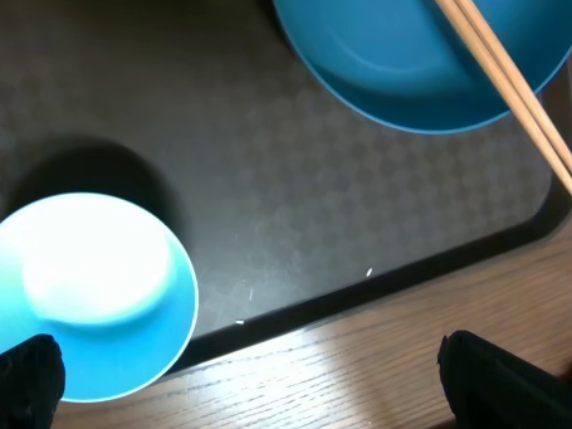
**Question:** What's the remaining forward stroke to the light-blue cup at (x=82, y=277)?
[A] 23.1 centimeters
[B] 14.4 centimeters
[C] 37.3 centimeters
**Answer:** B

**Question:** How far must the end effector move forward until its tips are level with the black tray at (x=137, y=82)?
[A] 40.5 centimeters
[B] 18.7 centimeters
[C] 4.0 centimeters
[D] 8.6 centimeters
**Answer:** B

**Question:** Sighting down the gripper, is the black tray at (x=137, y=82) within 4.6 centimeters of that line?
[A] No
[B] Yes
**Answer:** A

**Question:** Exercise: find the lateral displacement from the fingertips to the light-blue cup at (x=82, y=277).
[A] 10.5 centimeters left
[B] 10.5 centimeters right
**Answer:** A

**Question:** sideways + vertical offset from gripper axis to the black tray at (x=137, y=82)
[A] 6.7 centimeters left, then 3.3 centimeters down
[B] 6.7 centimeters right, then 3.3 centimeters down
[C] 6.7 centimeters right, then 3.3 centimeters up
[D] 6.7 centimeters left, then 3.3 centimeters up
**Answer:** D

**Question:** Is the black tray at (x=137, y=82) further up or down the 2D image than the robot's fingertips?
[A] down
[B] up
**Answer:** B

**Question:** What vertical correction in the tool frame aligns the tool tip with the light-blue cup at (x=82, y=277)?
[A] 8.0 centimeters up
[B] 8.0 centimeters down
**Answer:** B

